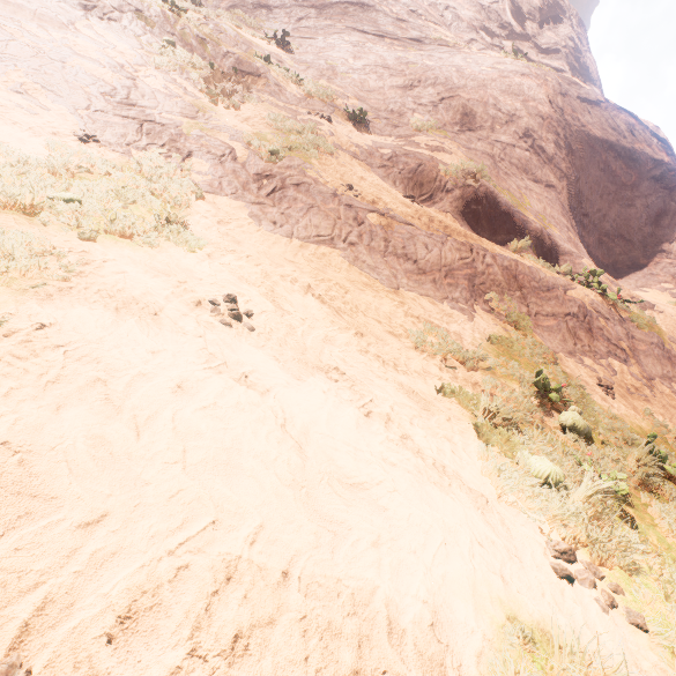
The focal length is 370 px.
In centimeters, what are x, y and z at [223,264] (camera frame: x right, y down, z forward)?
(-148, -96, 477)

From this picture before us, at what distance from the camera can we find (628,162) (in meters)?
16.6

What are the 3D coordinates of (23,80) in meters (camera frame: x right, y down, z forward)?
(-5.72, -4.69, 6.63)

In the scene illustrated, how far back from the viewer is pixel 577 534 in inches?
115

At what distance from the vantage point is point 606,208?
1621 centimetres

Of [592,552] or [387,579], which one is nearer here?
[387,579]

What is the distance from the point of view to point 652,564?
3011 mm

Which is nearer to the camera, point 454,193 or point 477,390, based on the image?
point 477,390

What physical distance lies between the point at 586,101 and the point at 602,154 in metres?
2.67

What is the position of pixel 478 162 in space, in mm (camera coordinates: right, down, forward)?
(4617, -5755, 12103)

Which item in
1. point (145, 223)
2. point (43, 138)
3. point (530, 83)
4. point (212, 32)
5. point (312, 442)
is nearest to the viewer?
point (312, 442)

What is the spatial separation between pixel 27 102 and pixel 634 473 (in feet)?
35.3

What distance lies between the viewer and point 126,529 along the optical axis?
5.24ft

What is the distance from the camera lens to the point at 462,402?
4247 mm

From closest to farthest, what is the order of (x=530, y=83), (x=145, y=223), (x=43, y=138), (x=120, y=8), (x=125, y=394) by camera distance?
(x=125, y=394) < (x=145, y=223) < (x=43, y=138) < (x=120, y=8) < (x=530, y=83)

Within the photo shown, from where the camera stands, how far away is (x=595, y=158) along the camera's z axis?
15933mm

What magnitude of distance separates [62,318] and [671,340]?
12.8 m

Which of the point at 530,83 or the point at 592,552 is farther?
the point at 530,83

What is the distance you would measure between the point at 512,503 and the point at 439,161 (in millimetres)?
9928

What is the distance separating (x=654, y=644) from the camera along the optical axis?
2.31 metres

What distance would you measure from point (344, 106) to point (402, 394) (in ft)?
37.9

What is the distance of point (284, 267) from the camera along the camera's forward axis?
220 inches

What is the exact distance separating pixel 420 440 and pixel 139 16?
12679 millimetres
